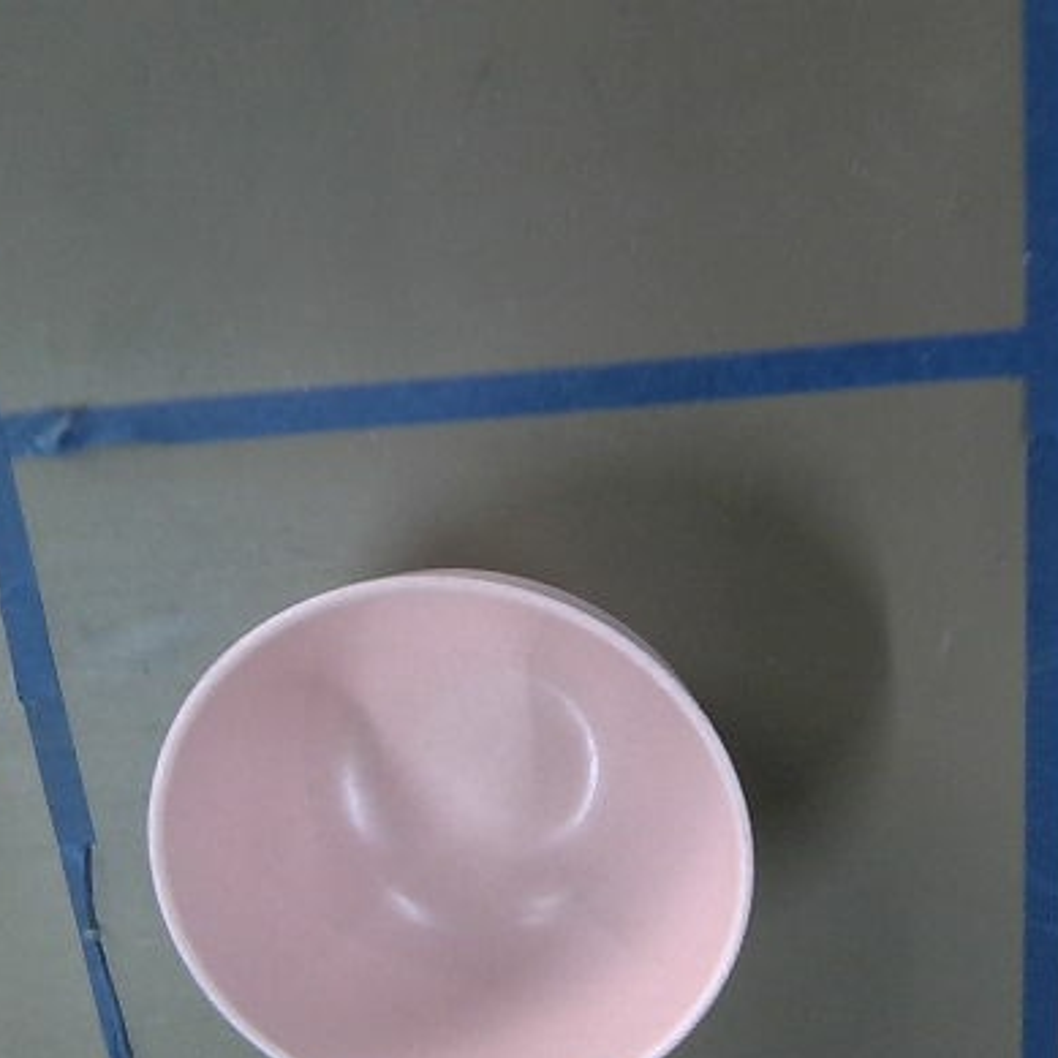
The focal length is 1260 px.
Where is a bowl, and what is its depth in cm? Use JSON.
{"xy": [450, 817], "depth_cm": 30.3}
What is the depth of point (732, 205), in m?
0.260
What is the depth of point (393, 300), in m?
0.269
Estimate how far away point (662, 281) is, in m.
0.265
